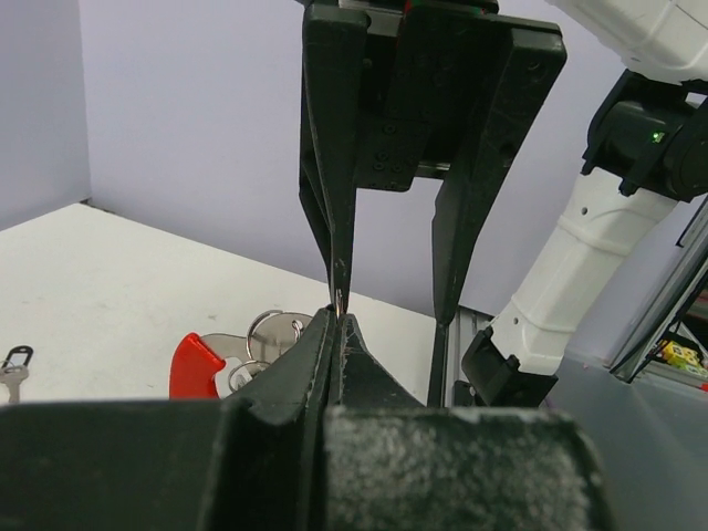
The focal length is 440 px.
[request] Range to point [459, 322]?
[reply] Approximately 29.7 in.
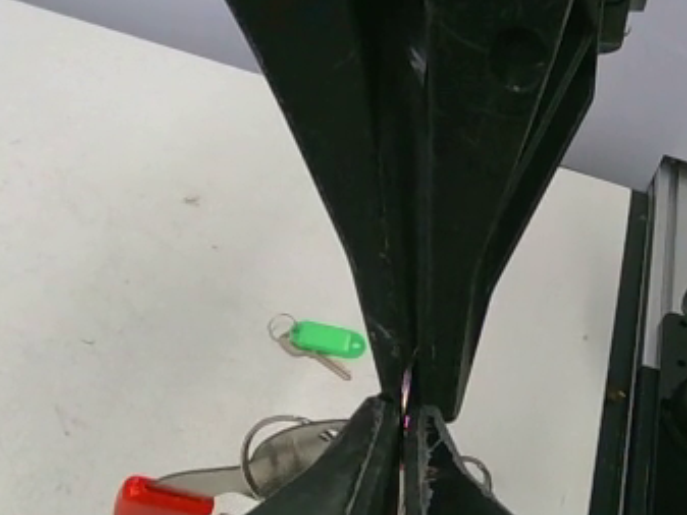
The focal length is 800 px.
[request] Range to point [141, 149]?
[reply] Approximately 25.1 in.
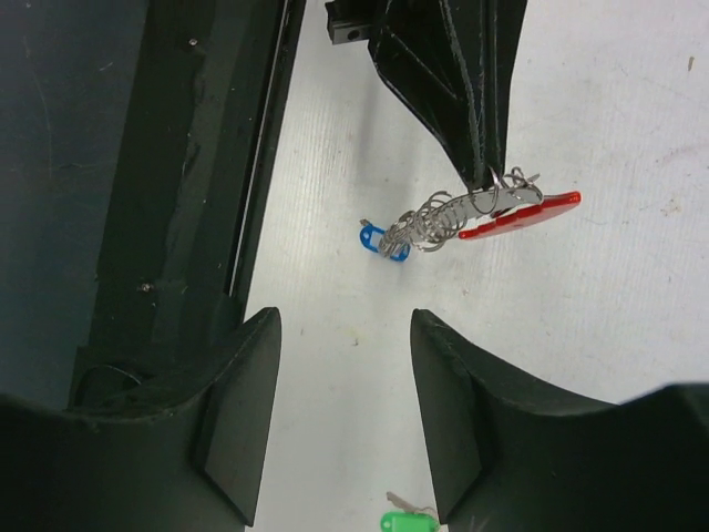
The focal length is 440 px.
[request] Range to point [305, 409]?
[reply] Approximately 15.6 in.
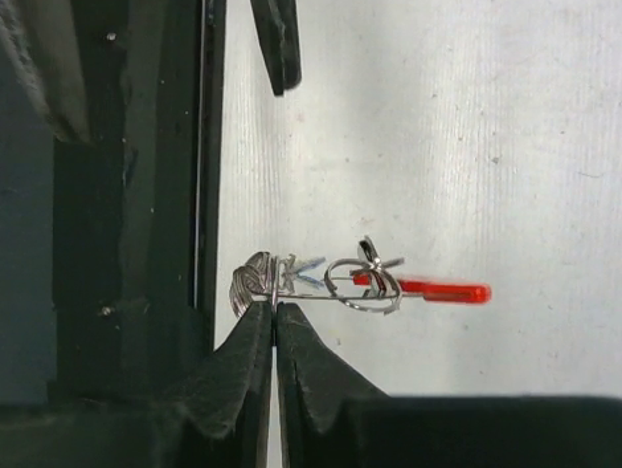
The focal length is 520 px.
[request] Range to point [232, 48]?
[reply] Approximately 17.3 in.
